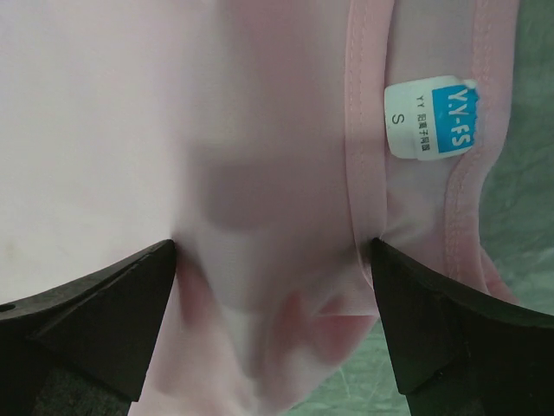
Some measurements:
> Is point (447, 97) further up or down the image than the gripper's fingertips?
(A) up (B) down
A
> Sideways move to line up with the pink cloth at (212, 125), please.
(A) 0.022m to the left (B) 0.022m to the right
A
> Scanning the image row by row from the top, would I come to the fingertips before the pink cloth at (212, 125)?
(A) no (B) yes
A
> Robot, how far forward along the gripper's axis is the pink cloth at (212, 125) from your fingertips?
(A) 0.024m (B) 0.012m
A
